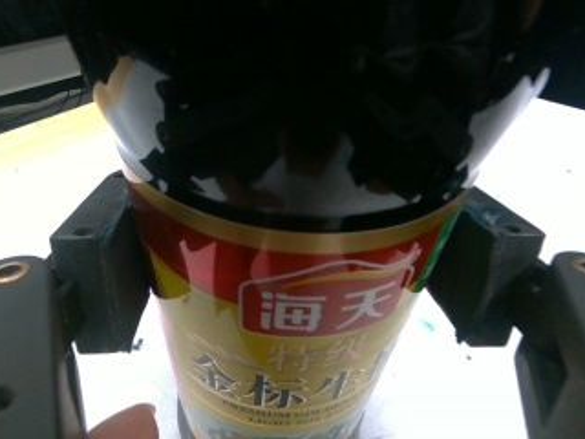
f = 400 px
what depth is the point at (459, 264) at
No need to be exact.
9 centimeters
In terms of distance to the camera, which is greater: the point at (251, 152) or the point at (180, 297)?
The point at (180, 297)
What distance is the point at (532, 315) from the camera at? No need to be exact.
8 centimeters
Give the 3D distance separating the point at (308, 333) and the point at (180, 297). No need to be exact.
3 centimeters
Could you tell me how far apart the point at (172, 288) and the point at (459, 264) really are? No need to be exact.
6 centimeters
